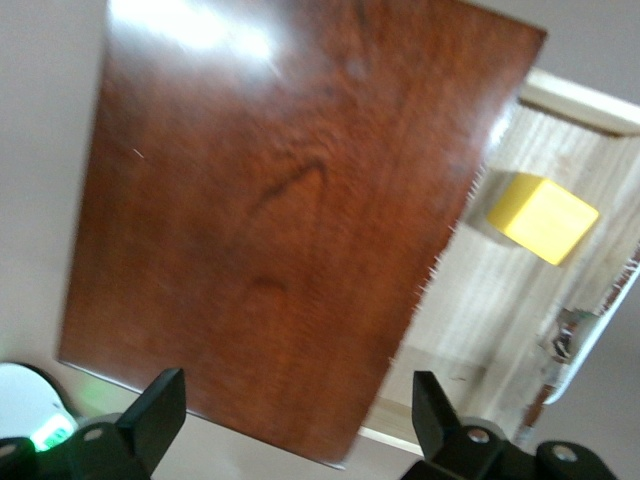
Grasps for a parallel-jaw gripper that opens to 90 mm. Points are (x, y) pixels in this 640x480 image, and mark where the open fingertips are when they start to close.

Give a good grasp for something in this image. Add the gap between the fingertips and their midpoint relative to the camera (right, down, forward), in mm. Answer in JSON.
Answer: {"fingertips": [[505, 249], [563, 178]], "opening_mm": 70, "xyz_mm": [171, -24, 313]}

